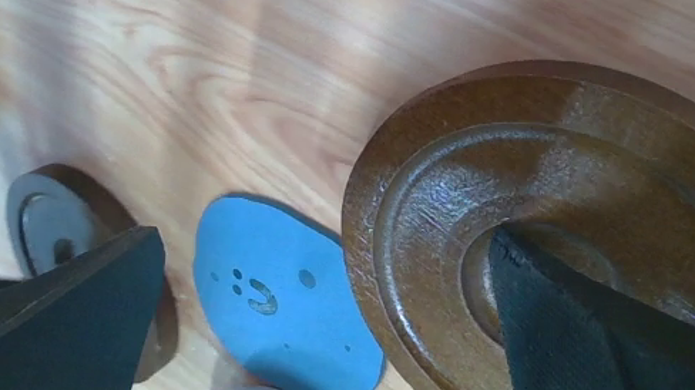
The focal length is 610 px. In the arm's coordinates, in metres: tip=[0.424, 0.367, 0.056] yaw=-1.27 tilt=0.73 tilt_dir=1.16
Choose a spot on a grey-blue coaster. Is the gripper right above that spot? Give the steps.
Grey-blue coaster: at (272, 286)
Where the gripper would land: (359, 208)
Gap right in the image ≈ -0.043 m
Gap up in the image ≈ -0.050 m
Image right, in the arm's axes = (cos(yaw), sin(yaw)) = (cos(-1.27), sin(-1.27)) = (0.296, -0.955)
Image up, in the arm's axes = (-sin(yaw), cos(yaw)) = (0.955, 0.296)
Move = gap right × image right + gap up × image up = -0.043 × (0.296, -0.955) + (-0.050) × (0.955, 0.296) = (-0.060, 0.026) m
New position = tip + move = (0.424, 0.367) + (-0.060, 0.026) = (0.364, 0.393) m
Distance to move = √((-0.060)² + 0.026²) = 0.065 m
Lined up (within 0.02 m)? 0.065 ≥ 0.02, so no
